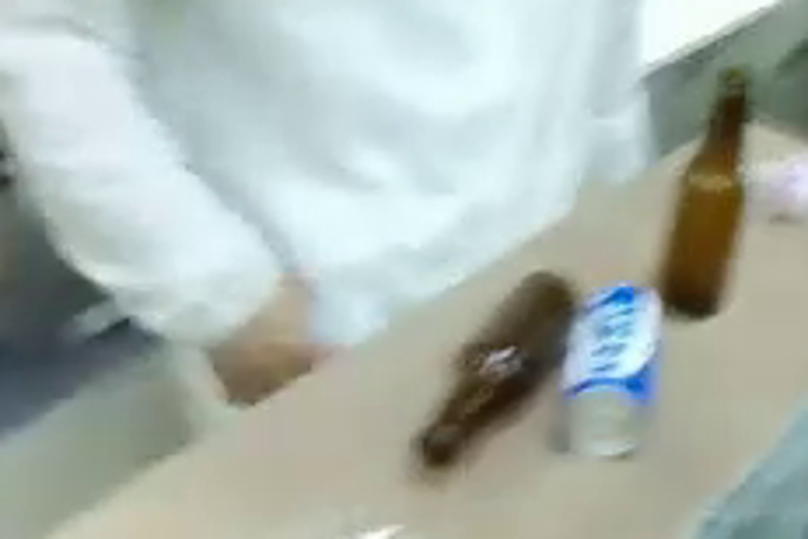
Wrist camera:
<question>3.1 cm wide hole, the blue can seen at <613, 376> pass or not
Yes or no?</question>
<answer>no</answer>
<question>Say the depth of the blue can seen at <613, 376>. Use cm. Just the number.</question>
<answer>79.5</answer>
